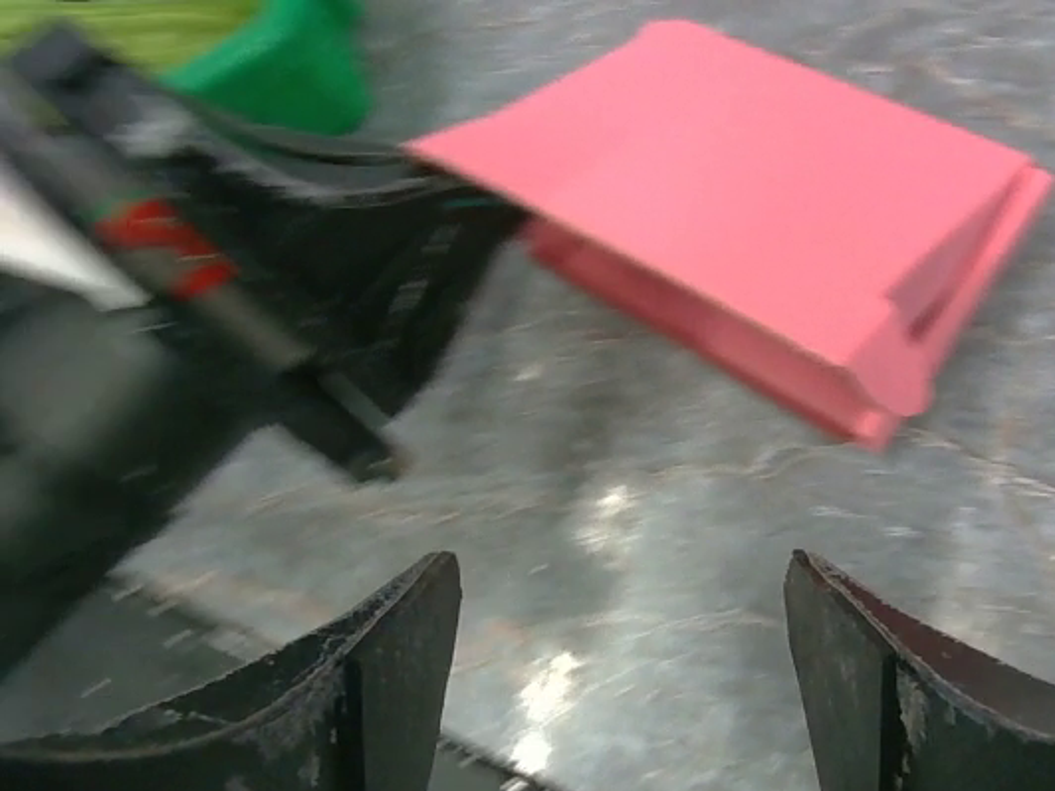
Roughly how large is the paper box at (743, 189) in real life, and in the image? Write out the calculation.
Physical size: about 12.9 cm
Edge pixels: (555, 82), (970, 319)
Apparent size = sqrt((970 - 555)^2 + (319 - 82)^2) = 478 px
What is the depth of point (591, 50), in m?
0.275
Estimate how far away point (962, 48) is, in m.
0.239
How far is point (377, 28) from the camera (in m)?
0.302
